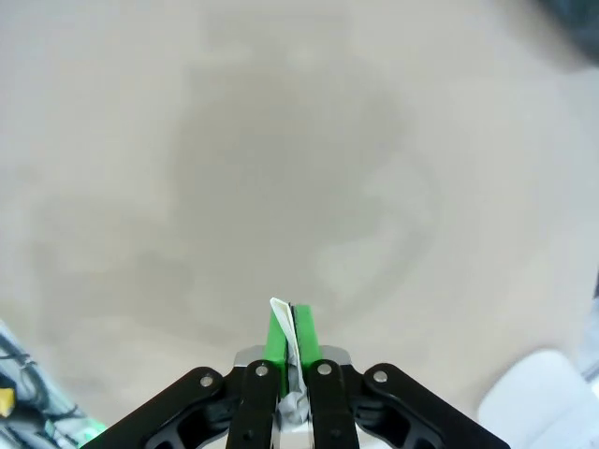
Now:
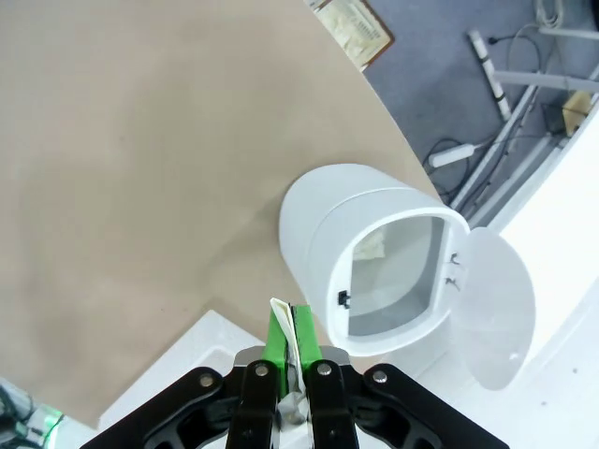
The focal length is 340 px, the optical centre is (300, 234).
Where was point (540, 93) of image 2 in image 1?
out of view
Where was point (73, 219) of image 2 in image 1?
[359, 347]
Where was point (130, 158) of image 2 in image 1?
[453, 313]
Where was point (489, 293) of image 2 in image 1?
out of view
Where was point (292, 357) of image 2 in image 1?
moved
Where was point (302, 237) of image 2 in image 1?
[538, 417]
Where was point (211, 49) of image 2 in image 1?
[555, 244]
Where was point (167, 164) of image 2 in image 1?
[472, 327]
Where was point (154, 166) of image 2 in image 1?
[464, 325]
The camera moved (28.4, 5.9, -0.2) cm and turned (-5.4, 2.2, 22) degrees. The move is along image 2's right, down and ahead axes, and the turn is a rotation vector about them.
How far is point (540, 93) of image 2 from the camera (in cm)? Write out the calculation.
Match in image 1: out of view, so can't triangulate
Estimated depth ≈ 147.8 cm
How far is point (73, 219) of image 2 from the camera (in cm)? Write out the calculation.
Match in image 1: (359, 347)
Lens distortion: too large to triangulate
Estimated depth ≈ 27.7 cm
